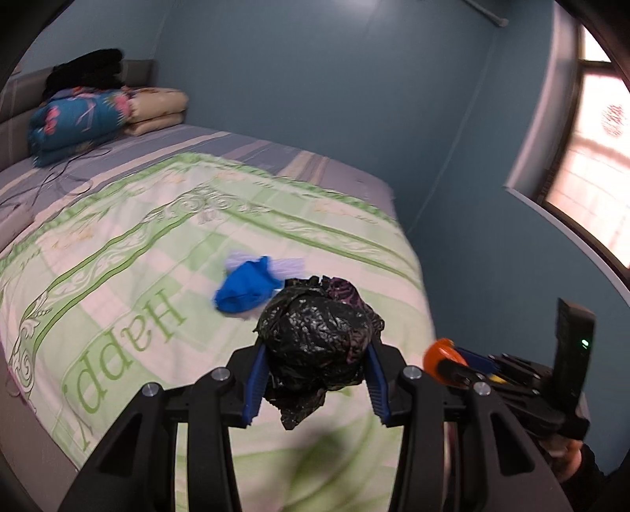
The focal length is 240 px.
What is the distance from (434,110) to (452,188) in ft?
1.904

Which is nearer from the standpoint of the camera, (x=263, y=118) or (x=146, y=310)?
(x=146, y=310)

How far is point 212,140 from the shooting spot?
1255 millimetres

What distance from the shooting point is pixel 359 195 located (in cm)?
107.6

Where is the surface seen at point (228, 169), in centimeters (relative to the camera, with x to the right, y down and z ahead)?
(-31.5, -36.0, 79.5)

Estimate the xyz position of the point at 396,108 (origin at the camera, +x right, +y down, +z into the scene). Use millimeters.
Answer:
(543, -1070, 1299)

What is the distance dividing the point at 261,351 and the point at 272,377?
0.023 m

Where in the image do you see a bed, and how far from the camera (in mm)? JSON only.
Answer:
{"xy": [307, 236], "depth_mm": 581}

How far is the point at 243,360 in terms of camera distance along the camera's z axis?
0.087m

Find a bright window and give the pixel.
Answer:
(591,150)

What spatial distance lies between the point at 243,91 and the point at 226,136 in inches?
15.67

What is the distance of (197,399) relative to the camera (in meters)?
0.061

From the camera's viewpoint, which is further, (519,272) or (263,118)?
(263,118)

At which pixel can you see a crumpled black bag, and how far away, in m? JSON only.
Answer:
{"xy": [317, 339], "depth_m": 0.096}

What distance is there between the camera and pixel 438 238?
128.6 cm

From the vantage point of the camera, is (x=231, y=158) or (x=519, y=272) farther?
(x=231, y=158)

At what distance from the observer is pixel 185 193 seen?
59.0 cm

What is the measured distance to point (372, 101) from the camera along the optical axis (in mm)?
1306

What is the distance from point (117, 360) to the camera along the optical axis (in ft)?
0.711

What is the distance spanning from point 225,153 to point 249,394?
128.1cm
